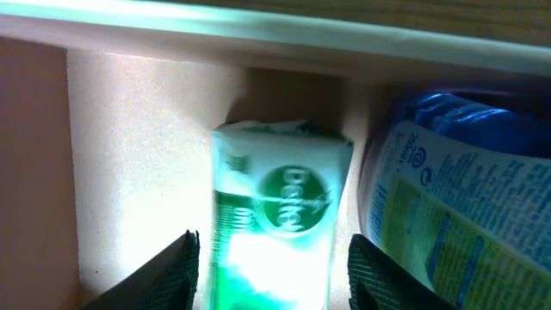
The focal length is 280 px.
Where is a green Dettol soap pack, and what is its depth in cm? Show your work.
Pixel: (281, 160)
Endpoints: (214, 213), (335, 220)
Span in the image = sqrt((335 - 214)^2 + (220 - 213)^2) = 121 px
Real span ≈ 4.9 cm
Distance from the camera = focal length * real span / span in the image = 280 * 4.9 / 121 = 11.3 cm
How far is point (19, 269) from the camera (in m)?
0.116
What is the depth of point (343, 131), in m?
0.134
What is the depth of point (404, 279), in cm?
6.7
